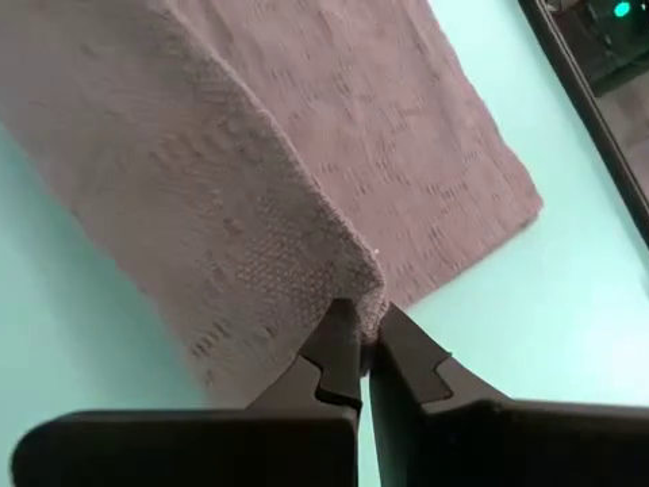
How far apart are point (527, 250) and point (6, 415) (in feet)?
1.267

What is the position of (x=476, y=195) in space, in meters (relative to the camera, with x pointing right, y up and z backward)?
(0.126, 0.040, -0.360)

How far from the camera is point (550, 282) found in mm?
393

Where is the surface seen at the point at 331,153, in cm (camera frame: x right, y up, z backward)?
(0.5, 6.1, -29.4)

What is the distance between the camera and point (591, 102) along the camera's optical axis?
523mm

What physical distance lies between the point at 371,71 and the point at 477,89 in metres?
0.152

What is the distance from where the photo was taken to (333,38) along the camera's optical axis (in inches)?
12.68

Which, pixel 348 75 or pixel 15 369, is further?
pixel 348 75

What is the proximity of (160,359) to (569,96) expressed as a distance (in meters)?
0.547

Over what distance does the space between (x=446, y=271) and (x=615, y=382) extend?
0.714ft

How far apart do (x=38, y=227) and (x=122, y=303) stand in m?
0.053

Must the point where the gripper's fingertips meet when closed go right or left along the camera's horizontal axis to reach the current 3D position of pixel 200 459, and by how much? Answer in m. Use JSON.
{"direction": "left", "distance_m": 0.017}

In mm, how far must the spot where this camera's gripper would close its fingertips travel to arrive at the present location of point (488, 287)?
270

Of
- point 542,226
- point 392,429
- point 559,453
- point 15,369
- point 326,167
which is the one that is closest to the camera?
point 559,453

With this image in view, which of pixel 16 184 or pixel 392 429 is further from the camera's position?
pixel 16 184

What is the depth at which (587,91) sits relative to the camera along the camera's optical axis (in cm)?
52.4

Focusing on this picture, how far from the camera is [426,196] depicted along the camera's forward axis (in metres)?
0.329

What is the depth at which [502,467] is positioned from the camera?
0.041m

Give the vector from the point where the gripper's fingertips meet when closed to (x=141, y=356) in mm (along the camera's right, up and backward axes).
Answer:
(-97, -36, -97)

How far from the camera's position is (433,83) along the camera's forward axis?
1.204 feet

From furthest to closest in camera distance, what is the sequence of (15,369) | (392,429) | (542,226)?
(542,226) → (15,369) → (392,429)

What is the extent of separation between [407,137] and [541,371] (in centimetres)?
21.5

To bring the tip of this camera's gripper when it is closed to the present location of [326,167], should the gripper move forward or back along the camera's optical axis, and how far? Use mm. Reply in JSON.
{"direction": "forward", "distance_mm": 180}

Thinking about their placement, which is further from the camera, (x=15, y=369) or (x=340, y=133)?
(x=340, y=133)

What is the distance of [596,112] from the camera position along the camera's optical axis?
521 millimetres

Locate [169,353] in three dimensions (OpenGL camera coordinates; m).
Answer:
(-0.077, -0.055, -0.213)

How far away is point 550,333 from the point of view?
0.370 m
